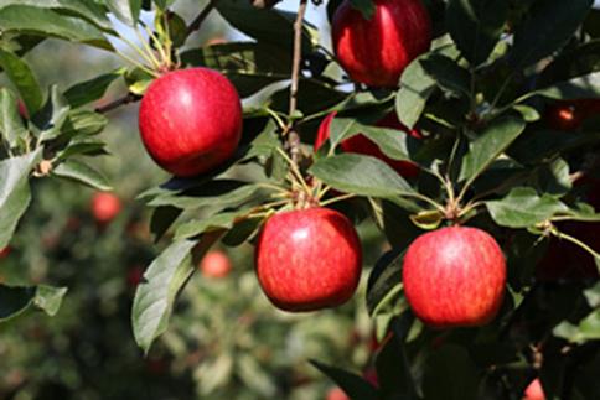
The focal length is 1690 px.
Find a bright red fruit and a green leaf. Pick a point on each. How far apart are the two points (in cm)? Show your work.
Bright red fruit: pixel (191, 120), depth ≈ 120.1 cm
Green leaf: pixel (160, 291), depth ≈ 122.2 cm
Offset in the image plane ≈ 12.5 cm
Depth offset = 122.2 - 120.1 = 2.1 cm
Total distance = √(offset in the image plane² + depth offset²) = √(12.5² + 2.1²) = 12.7 cm
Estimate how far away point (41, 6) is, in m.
1.250
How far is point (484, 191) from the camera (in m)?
1.212
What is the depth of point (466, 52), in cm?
121.0
